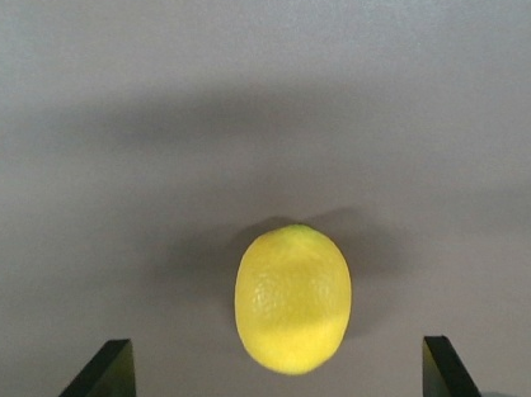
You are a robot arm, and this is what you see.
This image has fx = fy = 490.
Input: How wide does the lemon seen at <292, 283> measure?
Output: 61 millimeters
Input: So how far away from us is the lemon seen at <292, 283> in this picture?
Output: 246 millimeters
